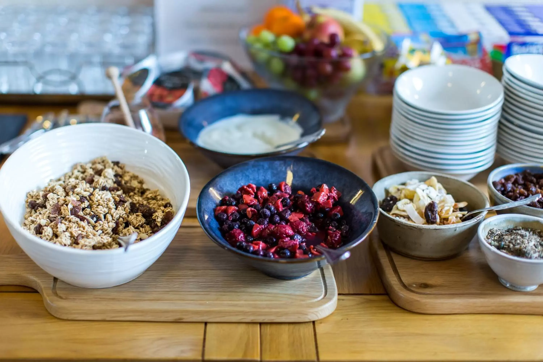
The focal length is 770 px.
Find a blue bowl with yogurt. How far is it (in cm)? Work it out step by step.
Pixel: (248, 124)
Endpoints: (180, 131), (321, 118)
Span in pixels = √((321 - 180)² + (131 - 118)²) = 142 px
Real span ≈ 24.9 cm
Distance = focal length · real span / span in pixels = 770 · 24.9 / 142 = 135.0 cm
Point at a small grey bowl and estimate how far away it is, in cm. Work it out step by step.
Pixel: (426, 233)
Endpoints: (377, 226), (486, 213)
Span in pixels = √((486 - 377)² + (226 - 213)²) = 110 px
Real span ≈ 15.7 cm
Distance = focal length · real span / span in pixels = 770 · 15.7 / 110 = 109.9 cm
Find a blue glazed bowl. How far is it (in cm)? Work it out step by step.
Pixel: (303, 181)
Endpoints: (197, 204), (377, 204)
Span in pixels = 377 - 197 = 180 px
Real span ≈ 26.1 cm
Distance = focal length · real span / span in pixels = 770 · 26.1 / 180 = 111.7 cm
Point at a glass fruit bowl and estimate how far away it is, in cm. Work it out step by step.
Pixel: (315, 70)
Endpoints: (249, 57), (373, 76)
Span in pixels = √((373 - 249)² + (76 - 57)²) = 125 px
Real span ≈ 22.6 cm
Distance = focal length · real span / span in pixels = 770 · 22.6 / 125 = 139.2 cm
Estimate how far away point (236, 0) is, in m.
1.632
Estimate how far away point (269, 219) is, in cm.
108.4
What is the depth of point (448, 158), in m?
1.212
